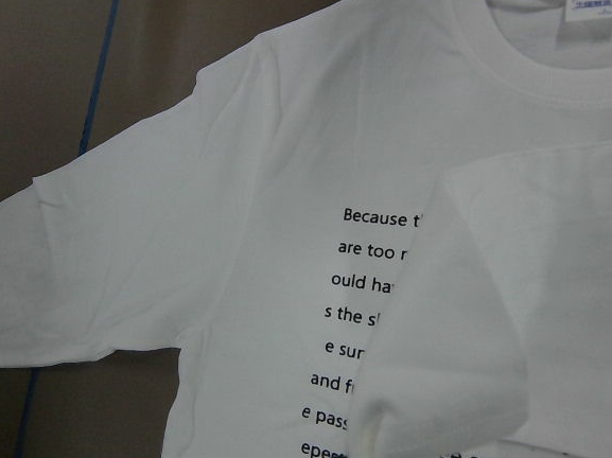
Find out if pixel (224, 304) is farther than 300 mm from the camera
Answer:
Yes
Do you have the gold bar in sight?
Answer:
No
how far away is the neck label at (594, 5) from pixel (141, 120)
(in millimetres)
Answer:
363 mm
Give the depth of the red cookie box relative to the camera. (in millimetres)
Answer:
I can't tell, because I don't see any red cookie box.
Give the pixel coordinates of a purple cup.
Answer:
I can't find the purple cup in this picture.
